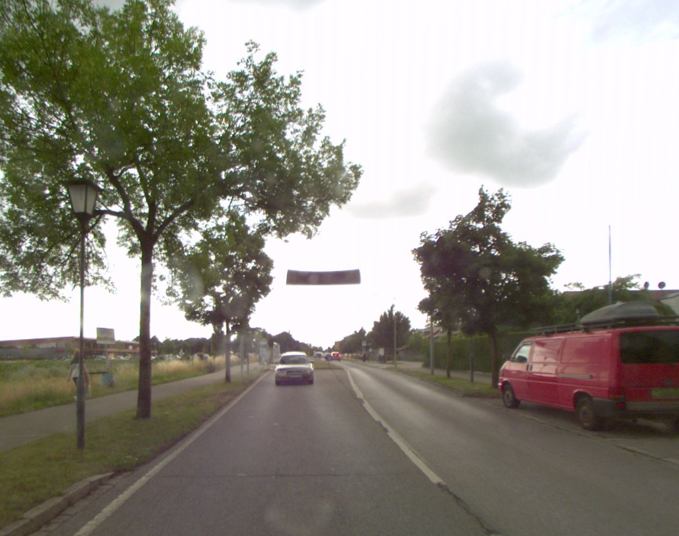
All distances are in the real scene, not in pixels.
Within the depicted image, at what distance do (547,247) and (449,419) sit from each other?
7742mm

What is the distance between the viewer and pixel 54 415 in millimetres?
10954

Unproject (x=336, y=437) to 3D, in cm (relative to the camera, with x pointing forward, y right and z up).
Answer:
(809, -7, -321)

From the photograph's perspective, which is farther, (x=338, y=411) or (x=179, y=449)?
(x=338, y=411)

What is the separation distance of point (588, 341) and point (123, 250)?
11090 millimetres

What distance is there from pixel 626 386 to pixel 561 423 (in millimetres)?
3003

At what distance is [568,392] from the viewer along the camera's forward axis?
9.09m

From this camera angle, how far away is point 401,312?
183 ft

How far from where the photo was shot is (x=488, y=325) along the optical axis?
1564cm

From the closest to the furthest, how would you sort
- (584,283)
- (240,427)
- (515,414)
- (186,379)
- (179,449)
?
(179,449) < (240,427) < (515,414) < (186,379) < (584,283)

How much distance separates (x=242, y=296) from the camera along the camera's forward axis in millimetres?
21218

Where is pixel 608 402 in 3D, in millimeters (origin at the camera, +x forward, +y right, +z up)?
(7920, 4562, -2338)

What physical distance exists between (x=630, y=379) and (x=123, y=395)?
16417mm

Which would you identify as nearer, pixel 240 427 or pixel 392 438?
pixel 392 438

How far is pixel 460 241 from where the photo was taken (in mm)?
15531

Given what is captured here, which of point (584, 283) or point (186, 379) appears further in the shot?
point (584, 283)

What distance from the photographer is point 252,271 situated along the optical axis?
2215cm

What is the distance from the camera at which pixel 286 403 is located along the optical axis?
1325cm

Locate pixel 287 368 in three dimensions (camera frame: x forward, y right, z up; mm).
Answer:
(19834, -2431, -4579)

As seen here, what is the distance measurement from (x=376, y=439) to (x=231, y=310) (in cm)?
1290

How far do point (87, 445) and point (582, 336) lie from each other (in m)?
9.71

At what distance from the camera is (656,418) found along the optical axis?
7.73 metres

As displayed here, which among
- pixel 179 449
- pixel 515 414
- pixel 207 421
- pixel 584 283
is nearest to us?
pixel 179 449
